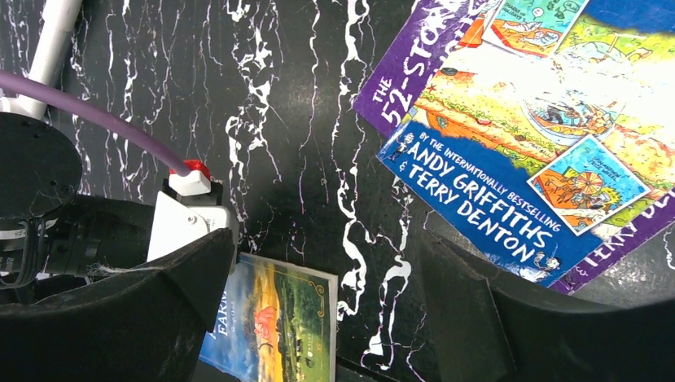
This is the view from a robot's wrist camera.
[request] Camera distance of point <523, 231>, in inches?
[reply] ~7.8 inches
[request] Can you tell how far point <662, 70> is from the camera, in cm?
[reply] ~15.9 centimetres
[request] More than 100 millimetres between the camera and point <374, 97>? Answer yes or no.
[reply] Yes
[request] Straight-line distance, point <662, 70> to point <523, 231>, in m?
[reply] ~0.097 metres
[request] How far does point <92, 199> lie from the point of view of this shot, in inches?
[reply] ~9.9 inches
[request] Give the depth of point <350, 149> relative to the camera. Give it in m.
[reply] ~0.303 metres
